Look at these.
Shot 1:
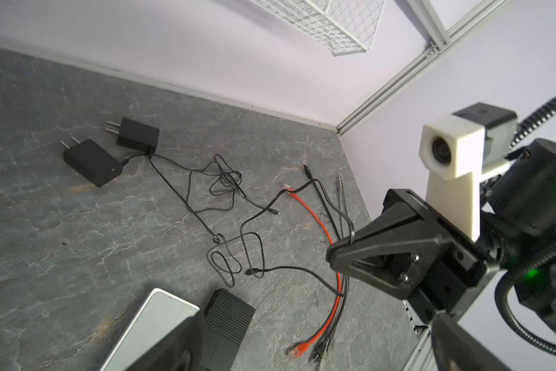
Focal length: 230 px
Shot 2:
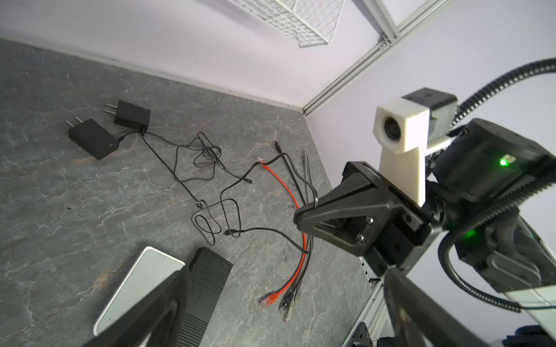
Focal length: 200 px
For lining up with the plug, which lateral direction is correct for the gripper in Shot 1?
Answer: Left.
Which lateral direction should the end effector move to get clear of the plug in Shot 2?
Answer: Right.
